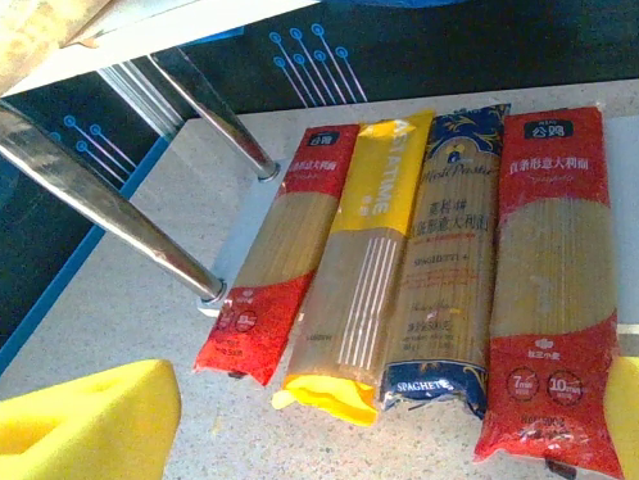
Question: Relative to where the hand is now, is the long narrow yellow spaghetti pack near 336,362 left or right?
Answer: left

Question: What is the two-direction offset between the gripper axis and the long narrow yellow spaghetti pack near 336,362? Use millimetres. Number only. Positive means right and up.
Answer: (-36, -200)

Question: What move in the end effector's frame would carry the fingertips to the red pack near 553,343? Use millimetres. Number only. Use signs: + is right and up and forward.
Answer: (105, -148, 173)

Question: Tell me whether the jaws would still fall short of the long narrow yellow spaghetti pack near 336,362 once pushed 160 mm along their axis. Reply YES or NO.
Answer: YES

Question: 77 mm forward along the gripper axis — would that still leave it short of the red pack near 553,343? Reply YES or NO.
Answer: YES

